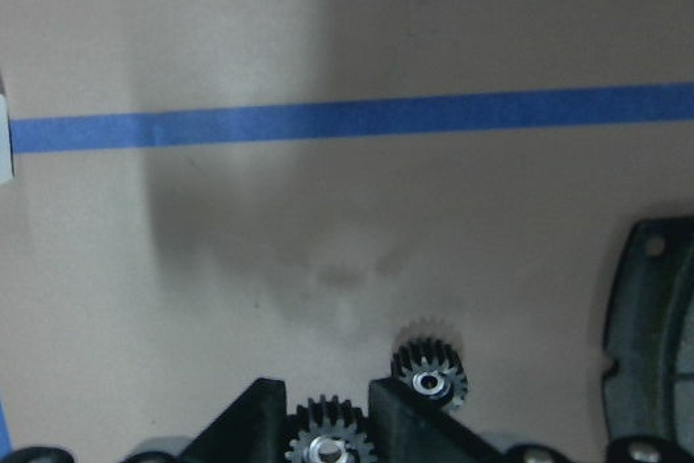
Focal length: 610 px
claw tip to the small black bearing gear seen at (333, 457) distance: 2.0cm
